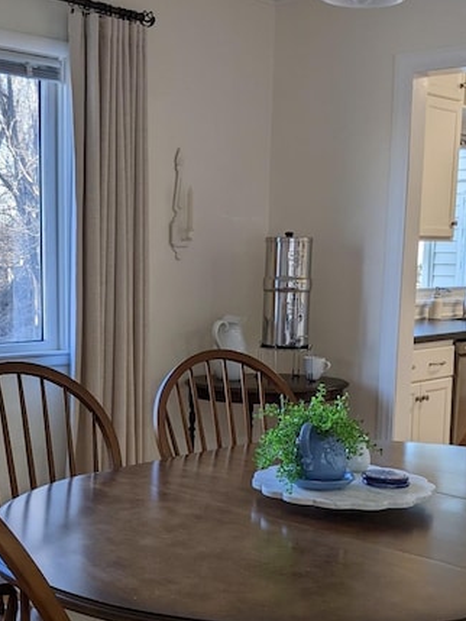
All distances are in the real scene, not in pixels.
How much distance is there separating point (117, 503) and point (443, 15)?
3.00 m

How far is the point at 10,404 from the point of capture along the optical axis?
377cm

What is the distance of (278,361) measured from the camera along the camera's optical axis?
15.8 ft

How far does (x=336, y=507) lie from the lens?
6.52 feet

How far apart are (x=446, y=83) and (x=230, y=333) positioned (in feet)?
5.95

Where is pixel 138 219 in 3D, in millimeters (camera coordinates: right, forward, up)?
(-396, 4087, 376)

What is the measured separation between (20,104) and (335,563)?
2721mm

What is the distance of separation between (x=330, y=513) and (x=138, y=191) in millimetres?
2333

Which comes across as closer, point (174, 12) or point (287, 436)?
point (287, 436)

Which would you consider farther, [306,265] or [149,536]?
[306,265]

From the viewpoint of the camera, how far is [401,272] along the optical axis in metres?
4.46

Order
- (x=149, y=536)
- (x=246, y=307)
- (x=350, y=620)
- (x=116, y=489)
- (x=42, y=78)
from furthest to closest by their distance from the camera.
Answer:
(x=246, y=307), (x=42, y=78), (x=116, y=489), (x=149, y=536), (x=350, y=620)

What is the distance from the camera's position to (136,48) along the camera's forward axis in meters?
4.10

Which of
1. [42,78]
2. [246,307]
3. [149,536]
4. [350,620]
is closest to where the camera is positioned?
[350,620]

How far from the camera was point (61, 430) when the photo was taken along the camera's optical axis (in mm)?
3936

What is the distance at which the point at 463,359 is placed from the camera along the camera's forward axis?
502 cm

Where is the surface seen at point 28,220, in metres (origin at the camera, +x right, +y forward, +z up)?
(-0.83, 3.94, 0.36)

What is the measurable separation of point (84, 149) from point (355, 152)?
1.36 meters

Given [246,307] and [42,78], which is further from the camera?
[246,307]

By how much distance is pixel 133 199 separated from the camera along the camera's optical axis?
4.08m

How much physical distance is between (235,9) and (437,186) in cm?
138

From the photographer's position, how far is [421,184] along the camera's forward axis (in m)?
4.55

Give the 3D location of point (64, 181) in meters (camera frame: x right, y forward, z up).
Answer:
(-0.68, 3.97, 0.52)
